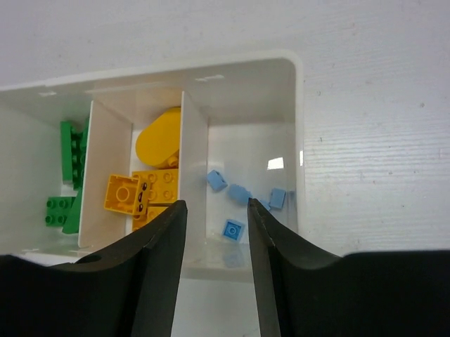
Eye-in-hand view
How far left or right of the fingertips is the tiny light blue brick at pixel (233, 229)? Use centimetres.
right 1.2 cm
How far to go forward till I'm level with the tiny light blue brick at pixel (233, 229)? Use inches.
1.5 in
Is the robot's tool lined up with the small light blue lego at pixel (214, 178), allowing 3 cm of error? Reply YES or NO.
NO
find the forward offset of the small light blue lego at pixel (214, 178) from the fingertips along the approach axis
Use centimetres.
7.3 cm
